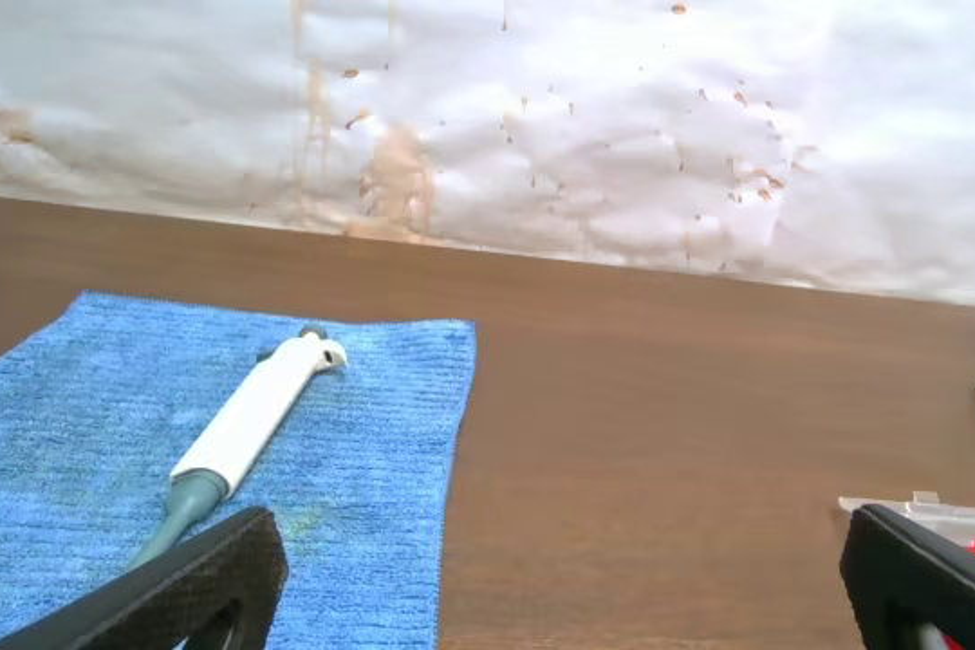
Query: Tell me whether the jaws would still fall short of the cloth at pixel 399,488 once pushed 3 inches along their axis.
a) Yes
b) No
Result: a
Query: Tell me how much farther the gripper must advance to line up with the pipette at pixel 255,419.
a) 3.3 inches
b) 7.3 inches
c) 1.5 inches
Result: b
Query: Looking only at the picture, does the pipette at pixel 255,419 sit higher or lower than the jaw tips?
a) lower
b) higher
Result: b
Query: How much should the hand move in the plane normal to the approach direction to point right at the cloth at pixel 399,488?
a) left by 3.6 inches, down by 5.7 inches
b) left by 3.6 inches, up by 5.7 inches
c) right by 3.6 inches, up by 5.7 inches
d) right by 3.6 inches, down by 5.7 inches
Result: a
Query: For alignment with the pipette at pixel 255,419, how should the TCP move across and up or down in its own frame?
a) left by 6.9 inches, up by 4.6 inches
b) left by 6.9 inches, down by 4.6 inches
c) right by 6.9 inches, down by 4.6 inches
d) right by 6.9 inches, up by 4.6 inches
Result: b
